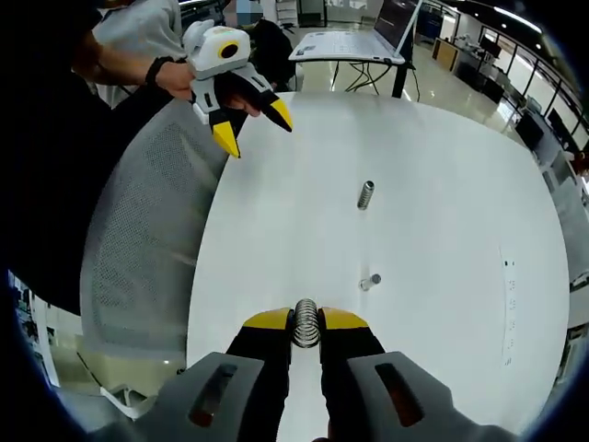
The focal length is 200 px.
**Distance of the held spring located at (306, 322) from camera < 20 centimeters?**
yep

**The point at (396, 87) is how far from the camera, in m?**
about 0.490 meters

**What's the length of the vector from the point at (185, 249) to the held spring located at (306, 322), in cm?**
about 30.9 centimeters

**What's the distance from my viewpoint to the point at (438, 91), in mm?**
about 1787 millimeters

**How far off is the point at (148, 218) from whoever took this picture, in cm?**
about 25.2 centimeters

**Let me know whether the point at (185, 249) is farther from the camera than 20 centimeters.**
yep

